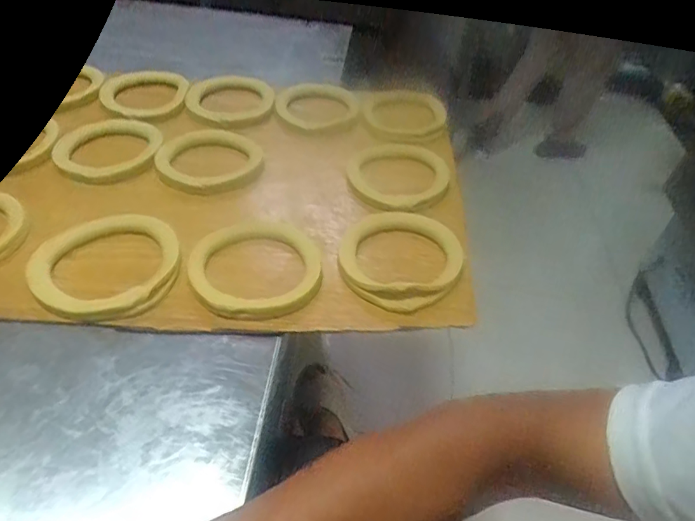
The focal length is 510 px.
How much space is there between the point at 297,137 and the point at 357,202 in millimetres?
220

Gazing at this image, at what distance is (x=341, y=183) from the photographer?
29.18 inches

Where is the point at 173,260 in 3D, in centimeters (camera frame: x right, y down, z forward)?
(-19.8, 0.0, 57.8)

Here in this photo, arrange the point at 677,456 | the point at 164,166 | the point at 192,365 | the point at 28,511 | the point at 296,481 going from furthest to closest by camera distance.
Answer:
1. the point at 164,166
2. the point at 192,365
3. the point at 28,511
4. the point at 296,481
5. the point at 677,456

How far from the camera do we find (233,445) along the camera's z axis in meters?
0.451

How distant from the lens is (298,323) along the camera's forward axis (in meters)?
0.560

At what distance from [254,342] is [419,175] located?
0.430 metres

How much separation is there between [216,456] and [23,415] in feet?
0.619

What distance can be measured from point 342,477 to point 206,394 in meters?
0.184

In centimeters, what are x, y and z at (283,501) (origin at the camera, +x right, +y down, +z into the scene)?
(-4.5, 17.1, 35.8)

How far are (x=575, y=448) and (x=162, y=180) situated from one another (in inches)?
24.93

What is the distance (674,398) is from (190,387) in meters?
0.396

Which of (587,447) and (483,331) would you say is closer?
(587,447)

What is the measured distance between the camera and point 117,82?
2.919 ft

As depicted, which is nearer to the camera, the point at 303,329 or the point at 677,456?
the point at 677,456

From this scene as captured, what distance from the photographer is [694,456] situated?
0.859ft

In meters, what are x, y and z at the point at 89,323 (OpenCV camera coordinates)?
(-0.277, 0.068, 0.545)

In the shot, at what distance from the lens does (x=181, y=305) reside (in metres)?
0.553

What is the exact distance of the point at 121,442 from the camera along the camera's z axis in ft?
1.483

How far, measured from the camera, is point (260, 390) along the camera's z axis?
19.35 inches

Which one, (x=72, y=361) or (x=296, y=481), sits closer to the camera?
(x=296, y=481)

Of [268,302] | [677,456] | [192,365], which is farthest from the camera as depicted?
[268,302]

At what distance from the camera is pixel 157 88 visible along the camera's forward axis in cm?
89.6
